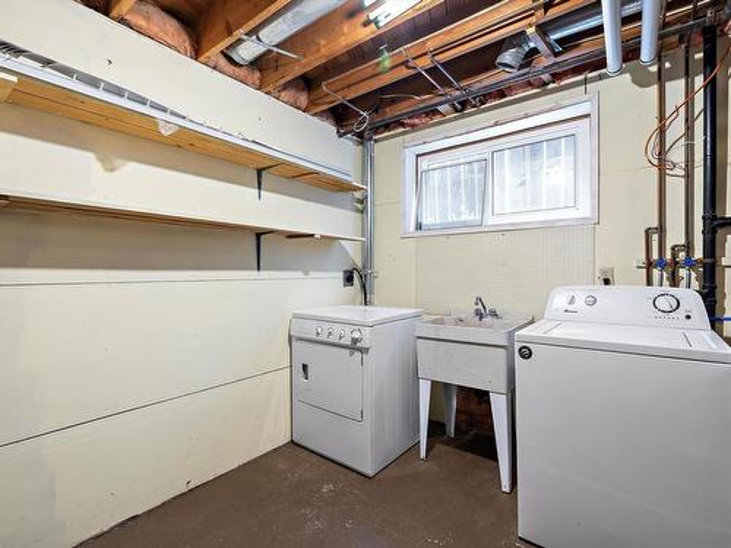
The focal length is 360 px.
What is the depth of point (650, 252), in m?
1.885
